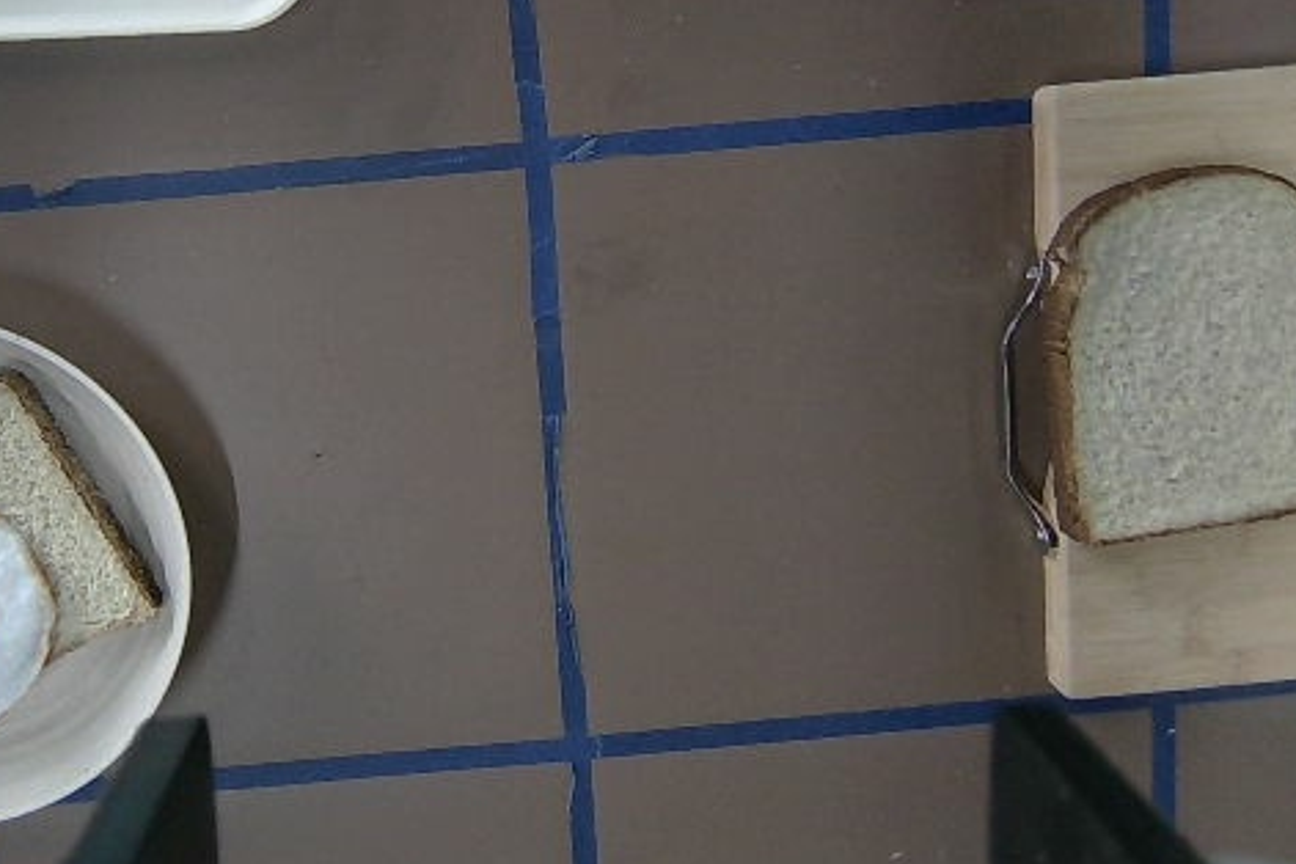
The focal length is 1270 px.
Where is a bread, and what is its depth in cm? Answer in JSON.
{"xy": [1192, 304], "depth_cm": 46.5}
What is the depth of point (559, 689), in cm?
50.8
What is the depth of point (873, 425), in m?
0.497
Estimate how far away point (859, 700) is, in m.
0.511
